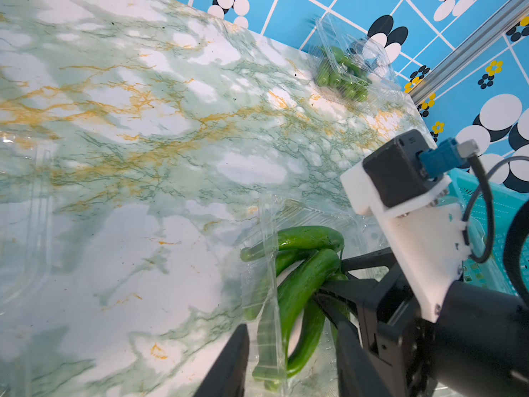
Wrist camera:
Q1. From where the fingers are now, what move reaches the container near (x=353, y=74)? Give all three directions. Answer in centimetres.
A1. Head 11.0 cm to the right, 8.2 cm up and 38.6 cm forward.

